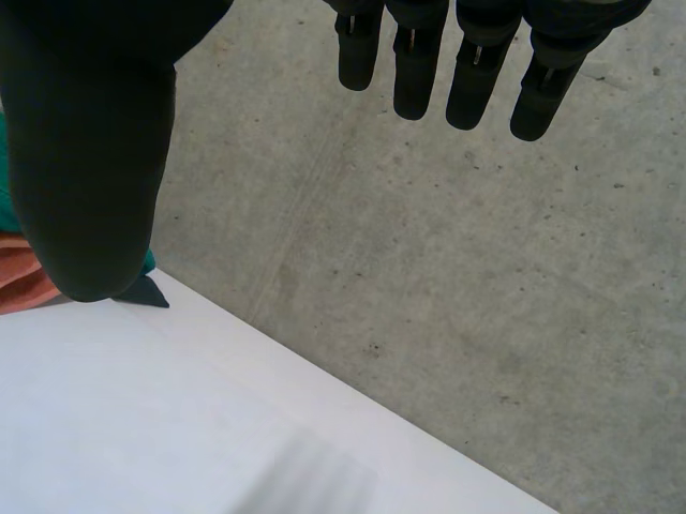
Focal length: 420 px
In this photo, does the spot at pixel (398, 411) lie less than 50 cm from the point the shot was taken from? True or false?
False
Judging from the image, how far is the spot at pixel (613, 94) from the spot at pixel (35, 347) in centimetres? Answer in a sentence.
As the crow flies, the spot at pixel (613, 94) to the spot at pixel (35, 347) is 75.8 cm.
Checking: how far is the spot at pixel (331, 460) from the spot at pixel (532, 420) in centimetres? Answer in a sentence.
A straight line from the spot at pixel (331, 460) to the spot at pixel (532, 420) would be 32.1 cm long.
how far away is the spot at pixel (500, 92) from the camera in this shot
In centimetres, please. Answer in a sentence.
The range from the camera to the spot at pixel (500, 92) is 60.2 cm.
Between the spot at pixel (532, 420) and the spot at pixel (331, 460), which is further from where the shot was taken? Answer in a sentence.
Of the pair the spot at pixel (331, 460) and the spot at pixel (532, 420), the one farther out is the spot at pixel (532, 420).
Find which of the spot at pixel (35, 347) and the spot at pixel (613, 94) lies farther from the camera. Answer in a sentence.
Given the spot at pixel (35, 347) and the spot at pixel (613, 94), the farther one from the lens is the spot at pixel (613, 94).
